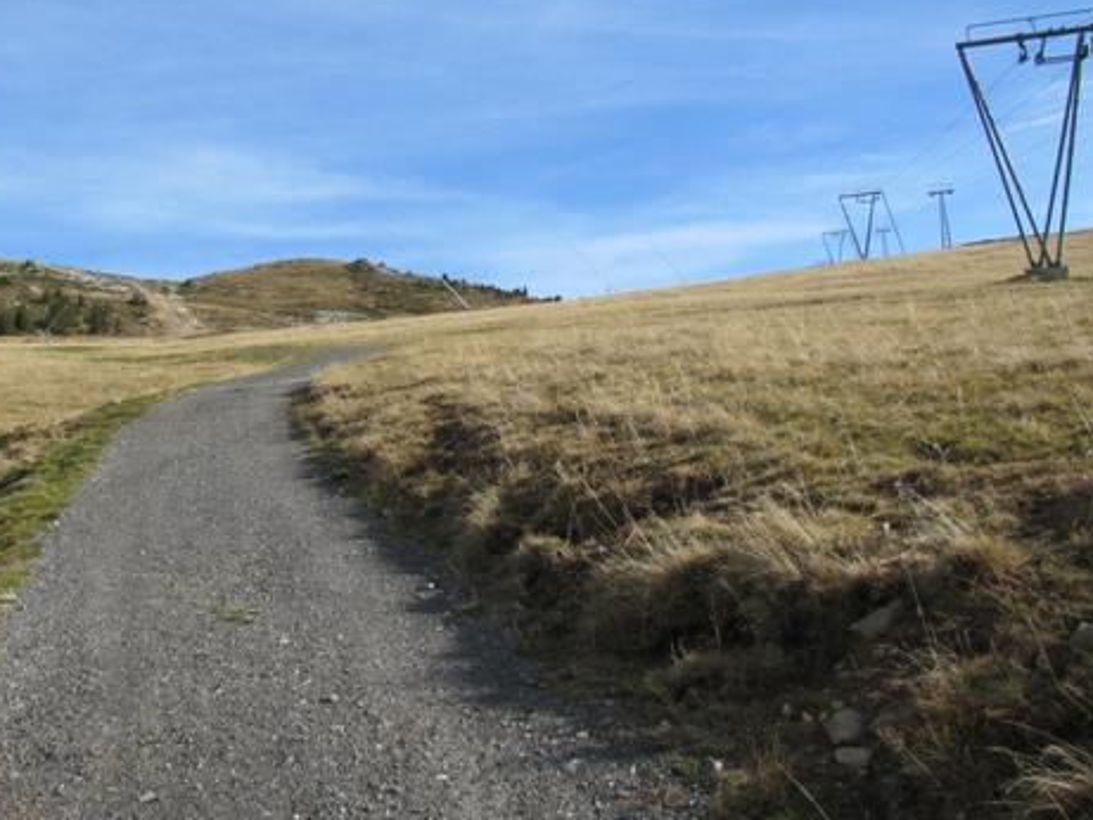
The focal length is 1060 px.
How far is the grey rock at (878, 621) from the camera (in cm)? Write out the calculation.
Edge pixels: (852, 632), (904, 604)
True size ~ 37.3 cm
Size in pixels = sqrt((904 - 852)**2 + (632 - 604)**2) = 59 px
Depth = focal length * true size / size in pixels = 1060 * 37.3 / 59 = 670.1 cm
